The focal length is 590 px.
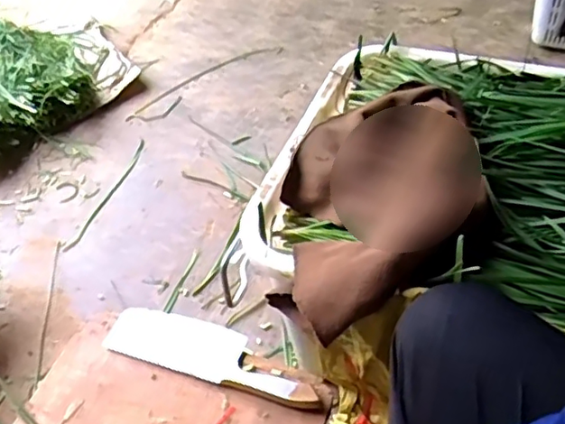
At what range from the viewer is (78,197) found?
52.06 inches

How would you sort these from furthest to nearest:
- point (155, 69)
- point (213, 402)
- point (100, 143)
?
point (155, 69)
point (100, 143)
point (213, 402)

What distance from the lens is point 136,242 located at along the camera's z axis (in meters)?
1.223

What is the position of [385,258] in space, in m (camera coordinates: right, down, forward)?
(0.110, 0.049, 0.622)

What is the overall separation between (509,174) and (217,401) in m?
0.448

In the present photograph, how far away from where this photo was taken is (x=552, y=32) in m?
1.476

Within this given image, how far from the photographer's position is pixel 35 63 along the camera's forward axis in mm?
1508

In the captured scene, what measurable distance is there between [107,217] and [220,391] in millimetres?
705

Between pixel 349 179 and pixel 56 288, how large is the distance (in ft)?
2.291

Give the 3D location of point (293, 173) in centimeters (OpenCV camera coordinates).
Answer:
(1.5, -5.2, 79.1)

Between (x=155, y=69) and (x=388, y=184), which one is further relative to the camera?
(x=155, y=69)

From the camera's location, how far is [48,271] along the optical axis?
1.180 meters

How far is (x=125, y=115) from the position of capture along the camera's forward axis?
1516 millimetres

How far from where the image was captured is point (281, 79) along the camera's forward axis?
1541 mm

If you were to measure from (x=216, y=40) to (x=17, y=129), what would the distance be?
2.011 feet

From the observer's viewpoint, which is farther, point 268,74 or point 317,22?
point 317,22

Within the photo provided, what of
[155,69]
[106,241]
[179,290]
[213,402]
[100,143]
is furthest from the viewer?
[155,69]

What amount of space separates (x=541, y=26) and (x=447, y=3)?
332 millimetres

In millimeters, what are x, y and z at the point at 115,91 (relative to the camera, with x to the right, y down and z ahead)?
(-443, -320, 1559)

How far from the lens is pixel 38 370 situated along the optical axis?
41.22 inches

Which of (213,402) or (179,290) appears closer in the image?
(213,402)

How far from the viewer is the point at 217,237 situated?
1196mm

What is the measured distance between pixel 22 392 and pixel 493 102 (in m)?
0.903
